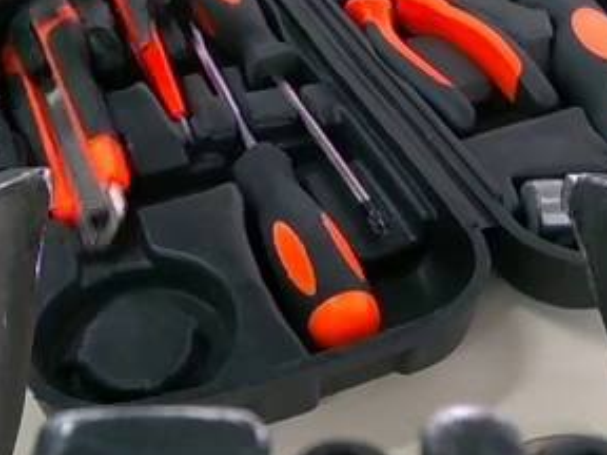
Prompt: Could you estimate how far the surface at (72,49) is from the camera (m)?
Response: roughly 0.316 metres

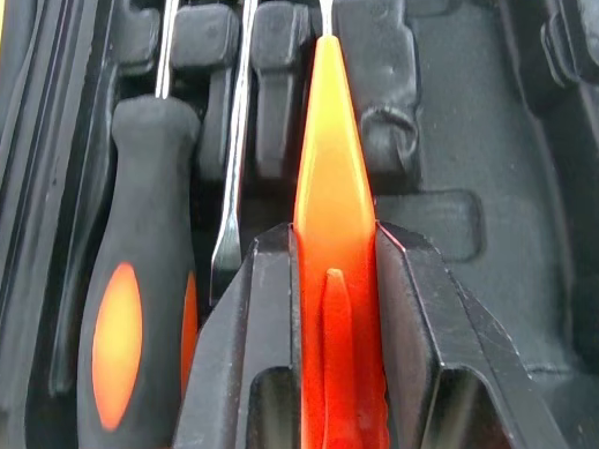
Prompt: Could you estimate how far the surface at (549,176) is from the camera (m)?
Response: roughly 0.117 metres

